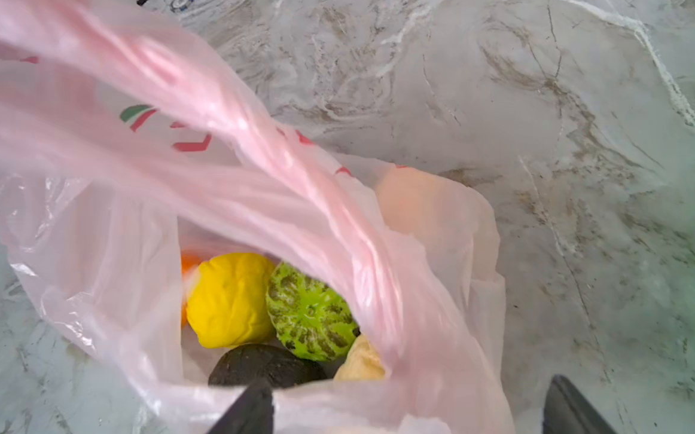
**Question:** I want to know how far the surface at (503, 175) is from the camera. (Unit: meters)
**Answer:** approx. 0.323 m

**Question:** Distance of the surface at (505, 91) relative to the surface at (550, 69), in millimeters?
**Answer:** approx. 47 mm

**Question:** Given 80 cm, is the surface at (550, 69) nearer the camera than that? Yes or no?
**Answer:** yes

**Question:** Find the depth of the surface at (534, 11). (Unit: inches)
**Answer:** approx. 14.8 in

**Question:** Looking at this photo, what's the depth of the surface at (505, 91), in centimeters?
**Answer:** approx. 35.3 cm

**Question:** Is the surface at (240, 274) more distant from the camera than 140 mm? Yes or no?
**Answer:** yes

